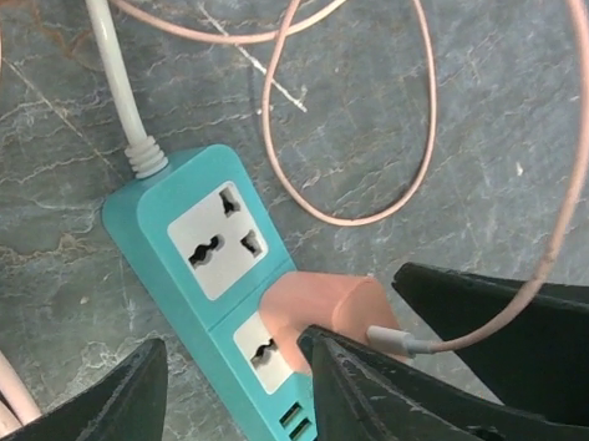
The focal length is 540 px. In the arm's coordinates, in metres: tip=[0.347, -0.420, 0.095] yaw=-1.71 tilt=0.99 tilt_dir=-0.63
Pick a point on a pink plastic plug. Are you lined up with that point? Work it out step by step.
Pink plastic plug: at (336, 302)
Where the gripper would land, going straight down: (121, 324)
Offset right in the picture ≈ 0.050 m
Offset up in the picture ≈ 0.011 m
Picture right, in the arm's axes = (cos(yaw), sin(yaw)) = (cos(-1.71), sin(-1.71)) = (-0.139, -0.990)
Picture up, in the arm's axes = (-sin(yaw), cos(yaw)) = (0.990, -0.139)
Move = offset right × picture right + offset up × picture up = 0.050 × (-0.139, -0.990) + 0.011 × (0.990, -0.139) = (0.004, -0.051) m
Target = tip + move = (0.347, -0.420) + (0.004, -0.051) = (0.351, -0.471) m
Distance to move = √(0.004² + (-0.051)²) = 0.051 m
Lined up (within 0.02 m)? 0.051 ≥ 0.02, so no
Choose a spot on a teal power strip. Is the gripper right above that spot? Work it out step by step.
Teal power strip: at (191, 228)
Where the gripper would land, going straight down: (121, 324)
Offset right in the picture ≈ 0.014 m
Offset up in the picture ≈ 0.037 m
Picture right, in the arm's axes = (cos(yaw), sin(yaw)) = (cos(-1.71), sin(-1.71)) = (-0.139, -0.990)
Picture up, in the arm's axes = (-sin(yaw), cos(yaw)) = (0.990, -0.139)
Move = offset right × picture right + offset up × picture up = 0.014 × (-0.139, -0.990) + 0.037 × (0.990, -0.139) = (0.035, -0.019) m
Target = tip + move = (0.347, -0.420) + (0.035, -0.019) = (0.382, -0.439) m
Distance to move = √(0.035² + (-0.019)²) = 0.040 m
Lined up (within 0.02 m)? 0.040 ≥ 0.02, so no
